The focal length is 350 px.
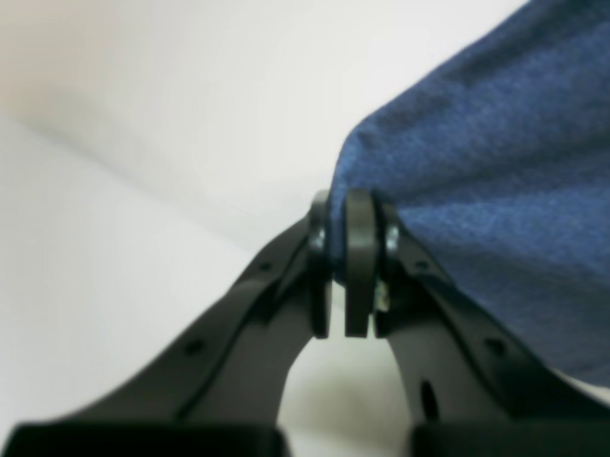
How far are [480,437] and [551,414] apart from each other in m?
0.019

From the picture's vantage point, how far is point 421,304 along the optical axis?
0.252 ft

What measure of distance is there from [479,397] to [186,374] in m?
0.049

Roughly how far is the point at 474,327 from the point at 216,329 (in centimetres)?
5.0

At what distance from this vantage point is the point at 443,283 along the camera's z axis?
77mm

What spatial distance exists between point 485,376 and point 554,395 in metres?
0.010

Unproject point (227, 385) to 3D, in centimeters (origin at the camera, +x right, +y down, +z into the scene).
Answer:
(-1.3, 2.8, 6.3)

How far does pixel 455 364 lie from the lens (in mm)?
61

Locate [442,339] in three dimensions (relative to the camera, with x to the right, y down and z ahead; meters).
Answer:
(0.028, 0.023, 0.067)

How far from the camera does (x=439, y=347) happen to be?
6.9cm

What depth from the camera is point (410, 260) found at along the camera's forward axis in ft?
0.280

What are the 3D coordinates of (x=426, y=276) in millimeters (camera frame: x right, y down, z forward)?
(29, 11, 79)

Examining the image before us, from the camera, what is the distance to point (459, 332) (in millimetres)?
62

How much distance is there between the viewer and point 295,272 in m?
0.087

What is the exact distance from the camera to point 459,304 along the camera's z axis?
0.070 metres

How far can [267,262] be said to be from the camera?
90mm
